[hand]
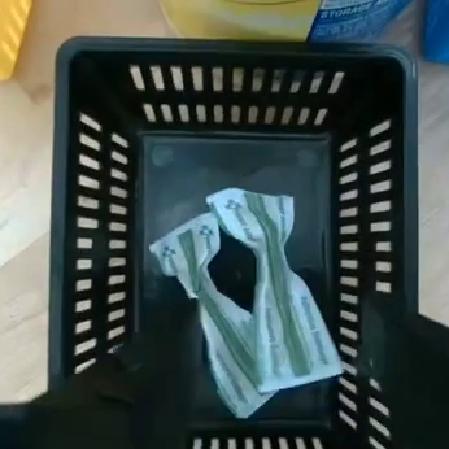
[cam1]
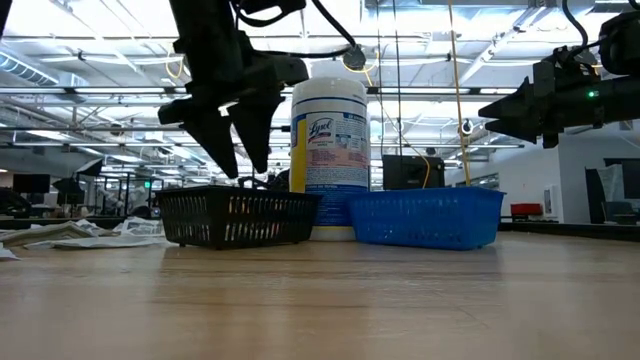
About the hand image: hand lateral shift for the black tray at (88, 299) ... left 0.06 m
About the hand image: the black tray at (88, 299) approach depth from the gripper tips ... 0.03 m
